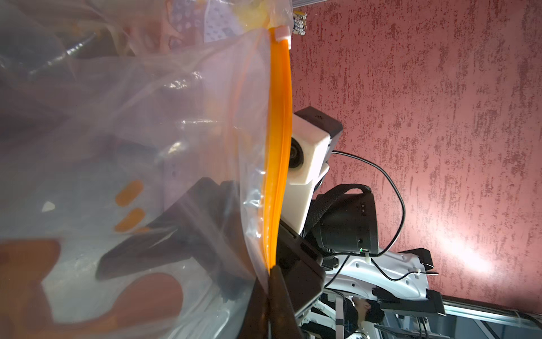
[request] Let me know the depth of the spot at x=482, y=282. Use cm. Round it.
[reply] around 66 cm
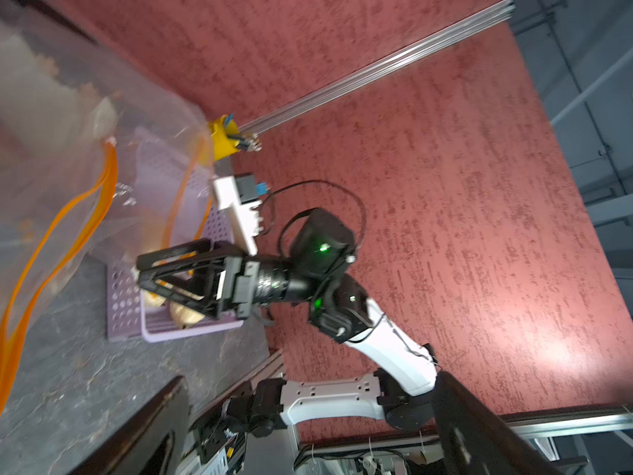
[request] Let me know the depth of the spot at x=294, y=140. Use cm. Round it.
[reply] around 94 cm
